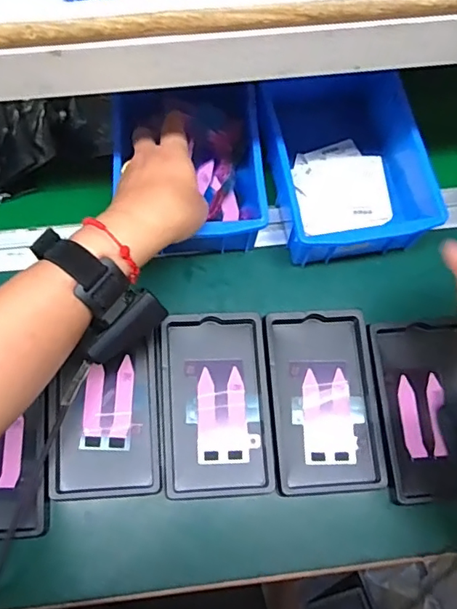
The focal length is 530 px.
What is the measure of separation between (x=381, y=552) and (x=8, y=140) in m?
0.501

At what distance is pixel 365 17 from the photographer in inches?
13.06

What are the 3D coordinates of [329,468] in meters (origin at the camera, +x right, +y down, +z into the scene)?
(0.088, 0.143, 0.452)

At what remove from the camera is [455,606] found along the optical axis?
28.07 inches

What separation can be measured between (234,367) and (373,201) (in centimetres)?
21.1

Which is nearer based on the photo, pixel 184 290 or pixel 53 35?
pixel 53 35

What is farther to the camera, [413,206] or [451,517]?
[413,206]

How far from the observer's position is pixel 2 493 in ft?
1.401

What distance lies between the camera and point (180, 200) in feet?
1.319

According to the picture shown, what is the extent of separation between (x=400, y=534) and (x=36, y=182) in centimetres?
47.0

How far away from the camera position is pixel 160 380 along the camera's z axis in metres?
0.462

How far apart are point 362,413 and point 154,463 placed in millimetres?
190

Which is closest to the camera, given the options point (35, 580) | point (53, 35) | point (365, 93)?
point (53, 35)

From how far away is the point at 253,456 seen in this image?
45.0cm

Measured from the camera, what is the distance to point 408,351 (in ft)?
1.601

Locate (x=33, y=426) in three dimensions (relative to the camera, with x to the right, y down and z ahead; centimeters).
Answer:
(-16.8, 10.5, 44.3)

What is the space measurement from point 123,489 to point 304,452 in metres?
0.160

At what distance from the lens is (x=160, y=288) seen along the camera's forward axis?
0.487 meters

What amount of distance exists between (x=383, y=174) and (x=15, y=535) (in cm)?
46.3

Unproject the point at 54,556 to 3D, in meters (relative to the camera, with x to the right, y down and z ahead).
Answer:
(-0.144, 0.209, 0.419)

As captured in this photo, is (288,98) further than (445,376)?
Yes

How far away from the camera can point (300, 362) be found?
0.480m

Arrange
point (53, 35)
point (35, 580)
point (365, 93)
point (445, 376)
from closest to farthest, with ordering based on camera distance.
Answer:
1. point (53, 35)
2. point (35, 580)
3. point (445, 376)
4. point (365, 93)
